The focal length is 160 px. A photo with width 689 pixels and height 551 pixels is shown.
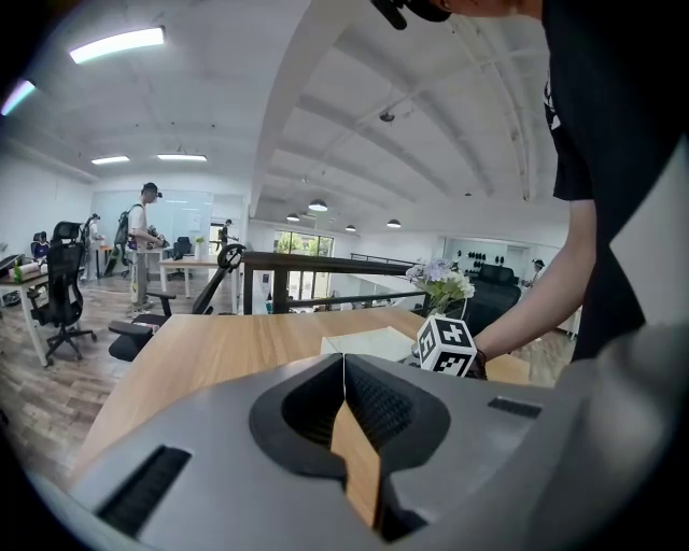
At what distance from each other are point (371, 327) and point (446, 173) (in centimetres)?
530.2

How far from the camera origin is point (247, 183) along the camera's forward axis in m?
3.870

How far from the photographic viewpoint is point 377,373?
7.9cm

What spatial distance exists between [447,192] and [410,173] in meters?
1.662

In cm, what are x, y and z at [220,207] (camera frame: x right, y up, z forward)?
(-359.4, 202.6, 384.5)

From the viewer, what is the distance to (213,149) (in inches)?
110.50

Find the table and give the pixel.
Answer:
(194, 362)

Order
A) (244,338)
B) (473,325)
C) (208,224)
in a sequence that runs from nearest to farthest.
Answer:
(244,338)
(473,325)
(208,224)

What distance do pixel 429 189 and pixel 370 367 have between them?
6.420 meters

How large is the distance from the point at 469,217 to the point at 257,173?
6267mm

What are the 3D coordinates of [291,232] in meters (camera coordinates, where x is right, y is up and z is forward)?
(-2.014, 1.672, 5.927)

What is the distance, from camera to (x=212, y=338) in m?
0.417

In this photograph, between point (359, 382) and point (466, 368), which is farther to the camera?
point (466, 368)

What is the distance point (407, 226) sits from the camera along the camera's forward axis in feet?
20.620

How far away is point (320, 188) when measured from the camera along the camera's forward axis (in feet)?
17.290

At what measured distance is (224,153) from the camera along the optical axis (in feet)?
9.958

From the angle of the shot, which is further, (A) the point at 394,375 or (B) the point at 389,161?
(B) the point at 389,161

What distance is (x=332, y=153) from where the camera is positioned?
3677 mm
